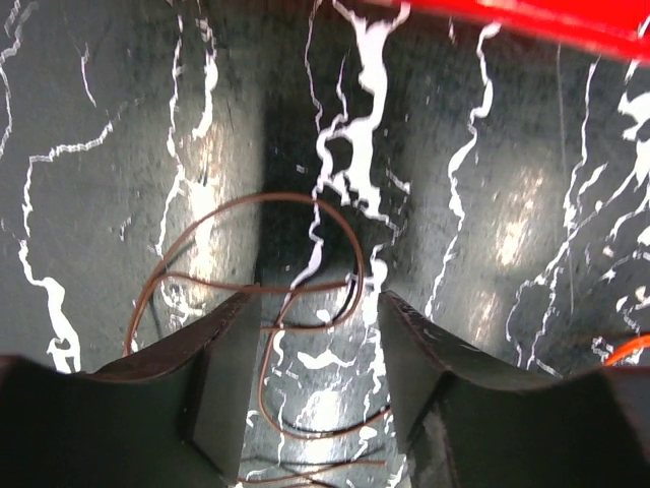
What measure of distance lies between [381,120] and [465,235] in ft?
0.177

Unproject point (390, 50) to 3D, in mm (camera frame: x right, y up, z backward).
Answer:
(20, 62, -124)

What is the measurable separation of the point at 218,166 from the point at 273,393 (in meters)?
0.104

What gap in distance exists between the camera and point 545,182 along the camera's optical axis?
0.142 m

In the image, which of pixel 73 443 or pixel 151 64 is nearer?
pixel 73 443

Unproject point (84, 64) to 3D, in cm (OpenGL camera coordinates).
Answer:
(-7.6, 5.8, -12.4)

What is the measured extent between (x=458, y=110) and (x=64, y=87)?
12.9cm

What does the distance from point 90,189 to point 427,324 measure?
12.3 cm

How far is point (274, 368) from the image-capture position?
0.568 ft

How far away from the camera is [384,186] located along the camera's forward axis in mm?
142

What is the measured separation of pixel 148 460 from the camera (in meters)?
0.061

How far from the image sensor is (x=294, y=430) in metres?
0.188

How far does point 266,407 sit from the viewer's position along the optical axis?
0.597 feet

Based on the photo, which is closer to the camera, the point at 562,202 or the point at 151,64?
the point at 151,64

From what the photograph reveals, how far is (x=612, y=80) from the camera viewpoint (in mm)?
129

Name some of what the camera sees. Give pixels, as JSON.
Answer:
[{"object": "brown cable", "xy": [289, 194]}]

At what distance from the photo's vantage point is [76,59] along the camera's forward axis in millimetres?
123

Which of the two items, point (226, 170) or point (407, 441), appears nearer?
point (407, 441)
